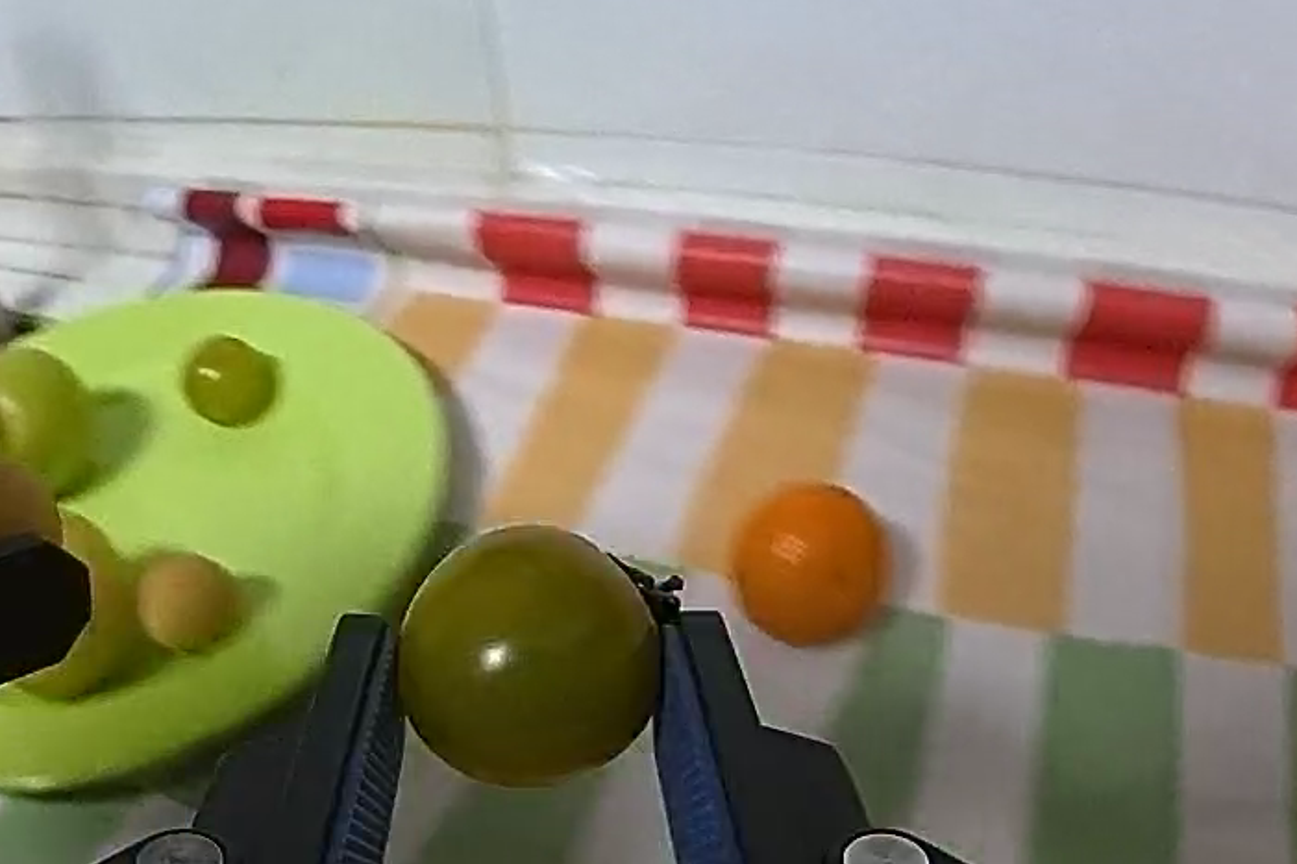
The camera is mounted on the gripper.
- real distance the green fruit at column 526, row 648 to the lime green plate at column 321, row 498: 0.242 m
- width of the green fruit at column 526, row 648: 0.027 m
